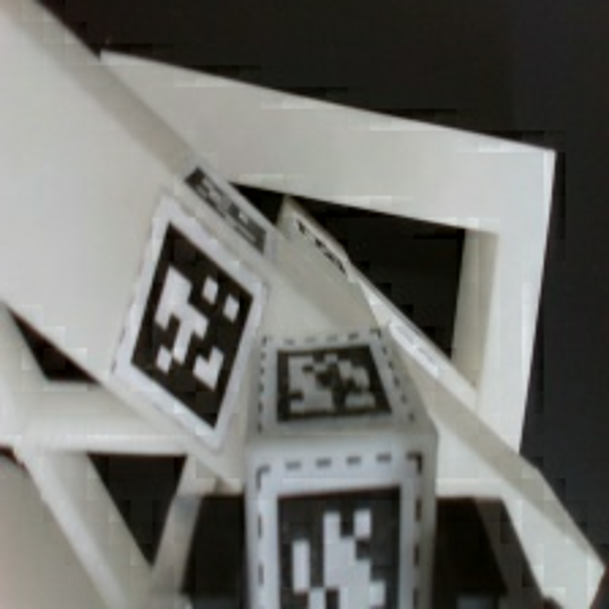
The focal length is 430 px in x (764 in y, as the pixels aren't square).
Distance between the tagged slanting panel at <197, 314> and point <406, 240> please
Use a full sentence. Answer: The segment joining the tagged slanting panel at <197, 314> and point <406, 240> has a length of 12.1 centimetres.
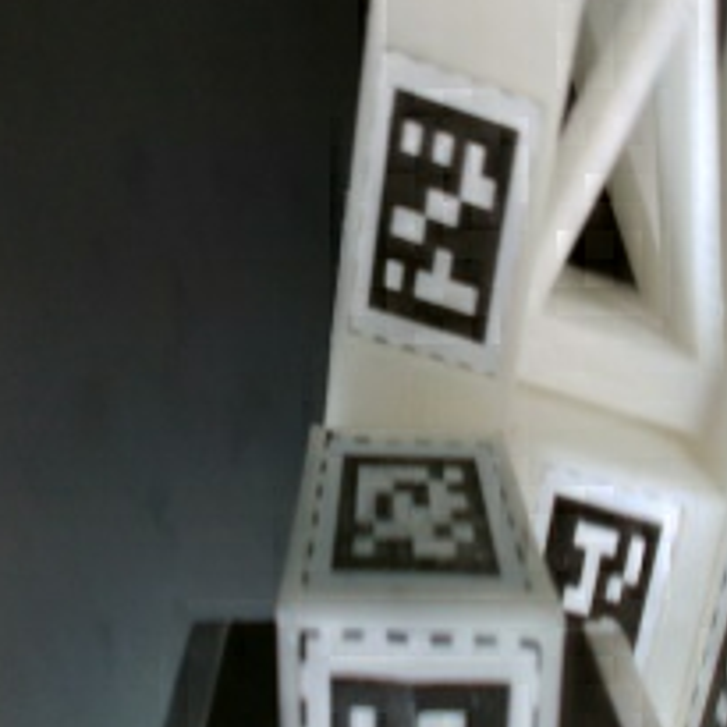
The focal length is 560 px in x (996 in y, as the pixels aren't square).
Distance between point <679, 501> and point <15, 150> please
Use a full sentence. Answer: The segment joining point <679, 501> and point <15, 150> has a length of 19.6 centimetres.
